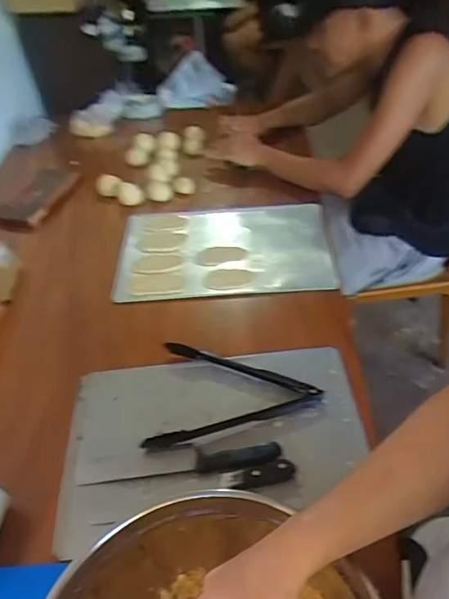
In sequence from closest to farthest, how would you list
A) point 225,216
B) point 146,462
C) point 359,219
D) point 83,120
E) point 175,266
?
point 146,462 < point 175,266 < point 225,216 < point 359,219 < point 83,120

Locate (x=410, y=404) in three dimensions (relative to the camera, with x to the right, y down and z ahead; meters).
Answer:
(0.650, 0.373, 1.592)

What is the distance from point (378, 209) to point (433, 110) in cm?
25.2

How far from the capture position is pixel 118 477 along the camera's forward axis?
658mm

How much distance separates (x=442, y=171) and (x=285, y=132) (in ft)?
1.745

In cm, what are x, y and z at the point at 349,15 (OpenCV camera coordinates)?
(29.7, -64.5, 126.9)

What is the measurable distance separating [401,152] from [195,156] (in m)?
0.608

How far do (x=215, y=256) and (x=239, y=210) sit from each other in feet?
0.626

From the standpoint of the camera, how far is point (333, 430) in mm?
688

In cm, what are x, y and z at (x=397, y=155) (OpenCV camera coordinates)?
(44.2, -34.9, 129.0)

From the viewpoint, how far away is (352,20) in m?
1.288

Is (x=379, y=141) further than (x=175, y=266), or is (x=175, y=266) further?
(x=379, y=141)

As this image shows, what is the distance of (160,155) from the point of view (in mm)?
1530

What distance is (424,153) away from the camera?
1324 mm

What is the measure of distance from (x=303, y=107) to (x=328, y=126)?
0.170 meters

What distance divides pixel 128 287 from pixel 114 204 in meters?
0.386

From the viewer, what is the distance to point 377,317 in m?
1.883

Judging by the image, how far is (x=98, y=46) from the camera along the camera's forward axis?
6.572ft

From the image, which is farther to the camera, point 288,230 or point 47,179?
point 47,179

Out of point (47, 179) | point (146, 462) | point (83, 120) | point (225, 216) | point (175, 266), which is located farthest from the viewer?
point (83, 120)

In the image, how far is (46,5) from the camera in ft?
6.189

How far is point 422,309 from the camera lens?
76.01 inches

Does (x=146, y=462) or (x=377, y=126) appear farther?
(x=377, y=126)
